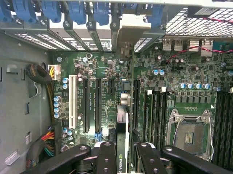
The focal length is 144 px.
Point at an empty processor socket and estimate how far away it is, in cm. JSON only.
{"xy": [189, 136], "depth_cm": 24.6}
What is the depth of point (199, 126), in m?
0.24
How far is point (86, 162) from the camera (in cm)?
9.1
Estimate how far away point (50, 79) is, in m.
0.19
